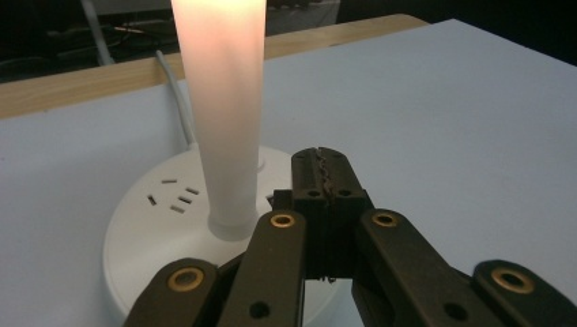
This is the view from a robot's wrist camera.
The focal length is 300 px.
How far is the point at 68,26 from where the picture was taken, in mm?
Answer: Approximately 1431 millimeters.
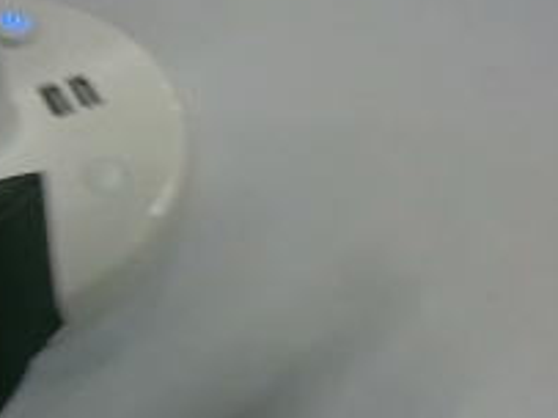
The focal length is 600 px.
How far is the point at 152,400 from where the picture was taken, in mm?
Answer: Approximately 161 millimeters.
